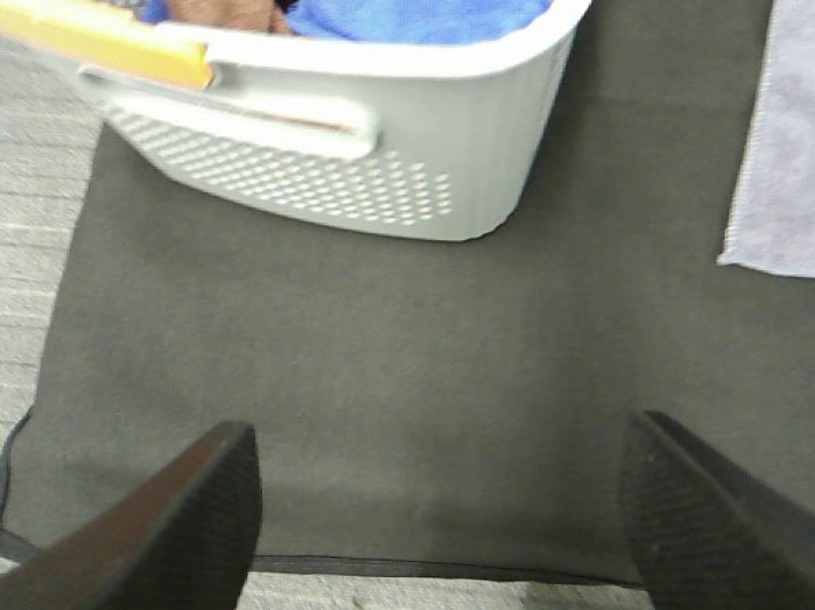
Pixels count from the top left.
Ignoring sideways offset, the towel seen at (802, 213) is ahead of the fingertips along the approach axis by 0.273m.
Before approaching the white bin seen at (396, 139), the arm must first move 0.013m to the left and 0.032m up.
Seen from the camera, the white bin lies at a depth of 0.269m.
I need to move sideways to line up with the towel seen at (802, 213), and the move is 0.214m to the right.
